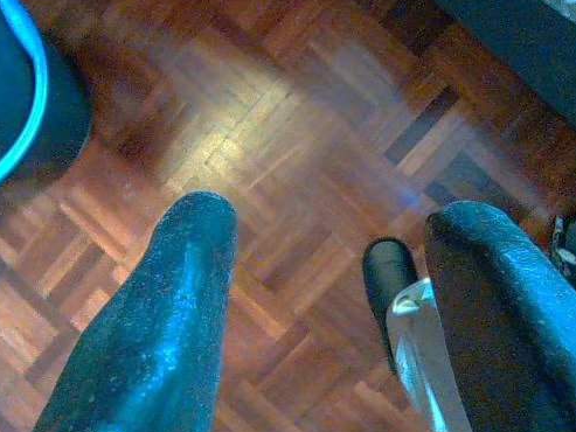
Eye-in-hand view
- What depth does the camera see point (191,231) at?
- 7.7 cm
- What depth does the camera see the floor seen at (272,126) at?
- 64.4 cm
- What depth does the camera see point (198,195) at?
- 9.9 cm
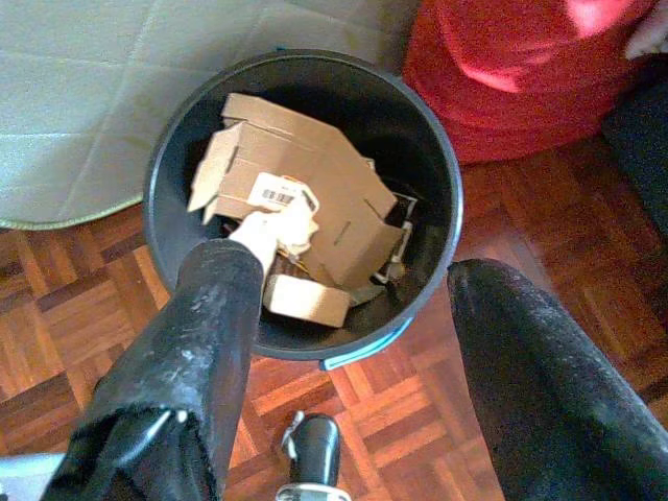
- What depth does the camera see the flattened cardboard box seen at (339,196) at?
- 46.6 cm
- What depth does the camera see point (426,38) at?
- 41.0 cm
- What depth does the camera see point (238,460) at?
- 62.5 cm
